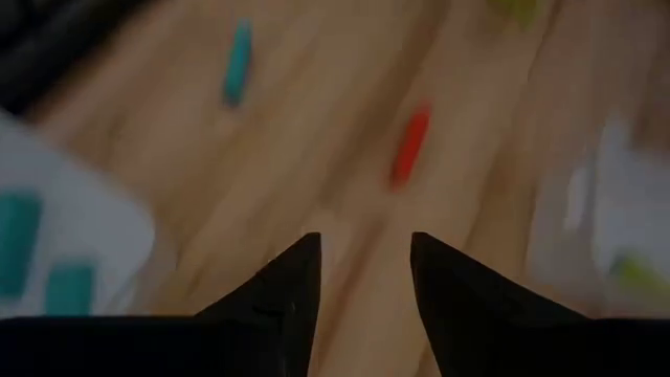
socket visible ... No.
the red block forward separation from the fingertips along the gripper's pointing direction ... 22 centimetres.
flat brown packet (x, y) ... Not found.
